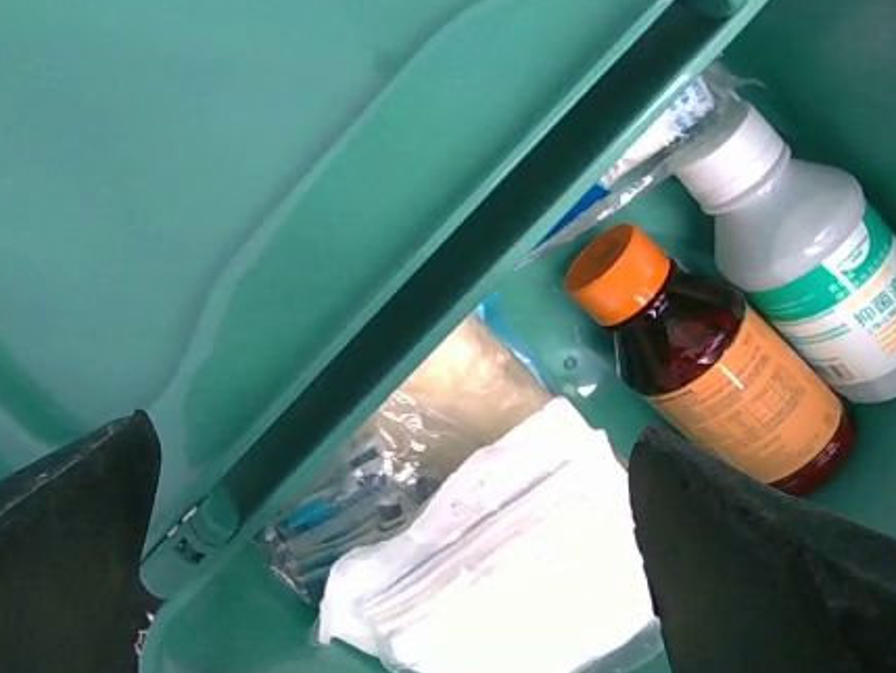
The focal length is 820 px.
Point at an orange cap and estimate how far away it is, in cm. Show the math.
Pixel: (619, 272)
Edge pixels: (583, 308), (650, 241)
Size in pixels = √((650 − 583)² + (308 − 241)²) = 95 px
True size ≈ 2.7 cm
Distance from the camera = focal length × true size ÷ size in pixels = 820 × 2.7 ÷ 95 = 23.3 cm
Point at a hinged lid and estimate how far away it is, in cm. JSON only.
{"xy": [155, 95], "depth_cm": 17.2}
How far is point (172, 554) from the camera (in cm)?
15.2
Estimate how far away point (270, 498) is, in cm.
15.2
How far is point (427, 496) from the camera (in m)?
0.224
